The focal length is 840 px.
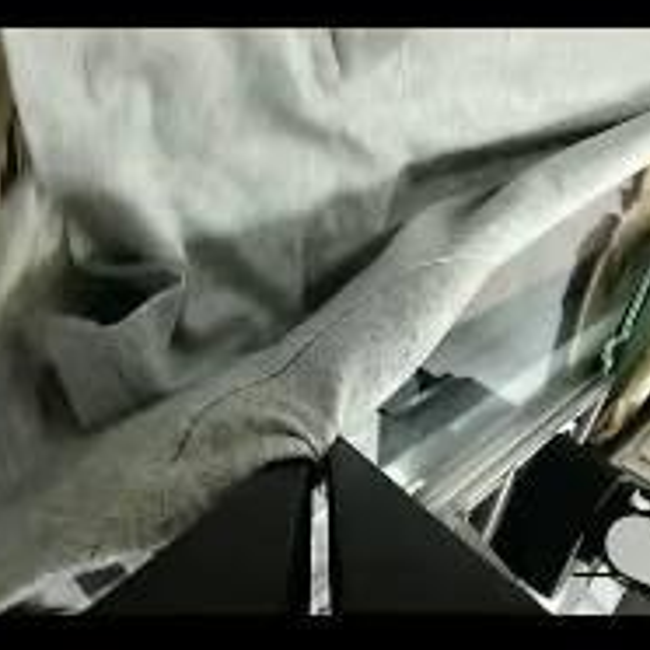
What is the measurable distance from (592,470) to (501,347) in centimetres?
21.1

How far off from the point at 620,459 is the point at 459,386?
17.63 inches

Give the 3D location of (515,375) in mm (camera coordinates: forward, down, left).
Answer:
(670, 40, -152)

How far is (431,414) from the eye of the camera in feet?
1.85

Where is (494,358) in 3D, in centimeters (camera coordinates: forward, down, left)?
(61.3, 2.4, -12.3)

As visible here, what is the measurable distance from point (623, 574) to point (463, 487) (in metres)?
0.17

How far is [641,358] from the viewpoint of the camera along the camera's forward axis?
90.0cm

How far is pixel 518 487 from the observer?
767mm

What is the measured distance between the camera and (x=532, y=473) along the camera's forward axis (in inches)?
30.19

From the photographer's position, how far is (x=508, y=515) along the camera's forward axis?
783 millimetres

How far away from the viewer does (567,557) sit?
744 mm

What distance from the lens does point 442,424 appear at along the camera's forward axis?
23.07 inches

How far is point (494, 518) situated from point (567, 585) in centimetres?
9.7

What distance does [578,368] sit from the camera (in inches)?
32.10

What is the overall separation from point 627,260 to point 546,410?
0.517 feet

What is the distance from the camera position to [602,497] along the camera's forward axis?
73.5cm

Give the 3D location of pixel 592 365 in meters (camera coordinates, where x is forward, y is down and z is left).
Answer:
(0.865, 0.041, -0.274)

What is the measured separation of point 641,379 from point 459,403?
0.39 m
